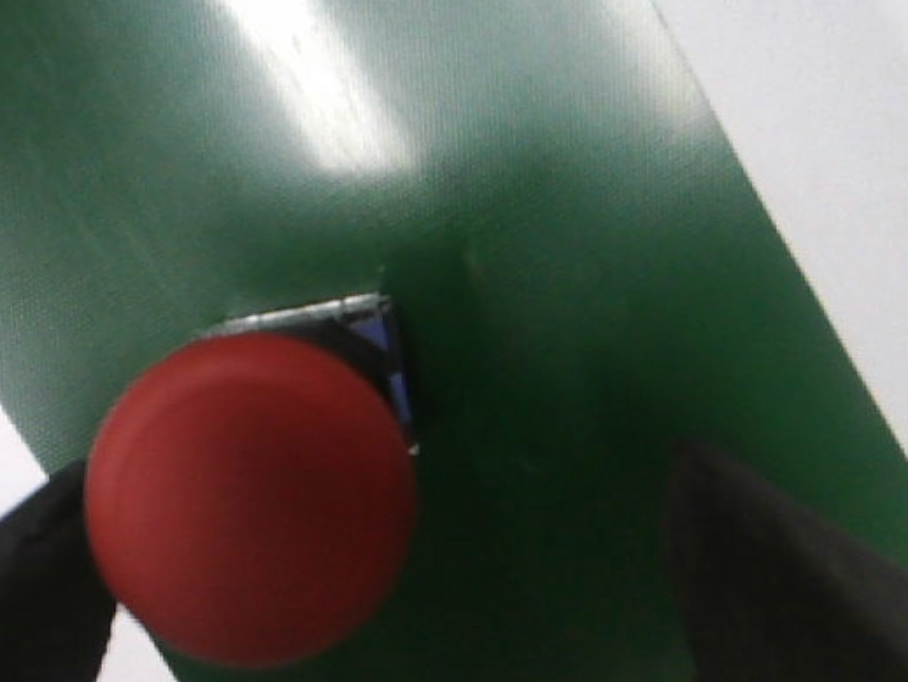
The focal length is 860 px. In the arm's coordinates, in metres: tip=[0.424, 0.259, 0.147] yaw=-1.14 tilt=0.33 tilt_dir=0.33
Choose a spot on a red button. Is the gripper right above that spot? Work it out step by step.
Red button: at (249, 504)
Where the gripper would land: (403, 519)
Gap right in the image ≈ -0.017 m
Gap up in the image ≈ 0.012 m
Image right, in the arm's axes = (cos(yaw), sin(yaw)) = (cos(-1.14), sin(-1.14)) = (0.418, -0.909)
Image up, in the arm's axes = (-sin(yaw), cos(yaw)) = (0.909, 0.418)
Move = gap right × image right + gap up × image up = -0.017 × (0.418, -0.909) + 0.012 × (0.909, 0.418) = (0.004, 0.020) m
Goal = tip + move = (0.424, 0.259) + (0.004, 0.020) = (0.428, 0.279) m
Distance to move = √(0.004² + 0.020²) = 0.02040 m
Lined up (within 0.02 m)? 0.02040 ≥ 0.02, so no
